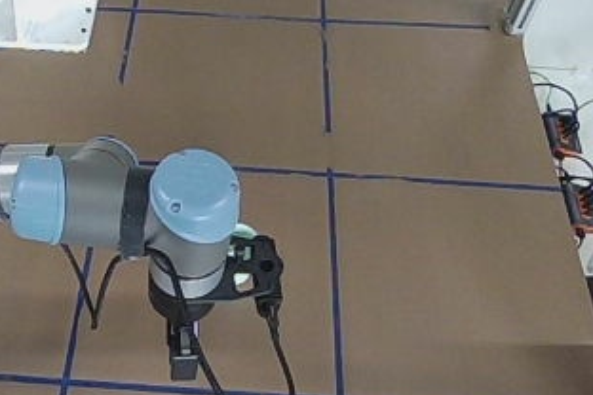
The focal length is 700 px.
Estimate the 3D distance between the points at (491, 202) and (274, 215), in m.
0.376
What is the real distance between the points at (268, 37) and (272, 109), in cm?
20.0
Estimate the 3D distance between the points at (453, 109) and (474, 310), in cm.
41.9
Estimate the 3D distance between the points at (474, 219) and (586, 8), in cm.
79.4
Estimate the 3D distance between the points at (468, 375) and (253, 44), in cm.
74.4
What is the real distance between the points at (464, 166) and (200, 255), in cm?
80.6
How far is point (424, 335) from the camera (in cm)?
106.9
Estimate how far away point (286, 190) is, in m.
1.219
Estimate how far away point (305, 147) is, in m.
1.272
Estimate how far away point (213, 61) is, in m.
1.397
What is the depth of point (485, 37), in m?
1.439
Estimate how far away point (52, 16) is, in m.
1.429
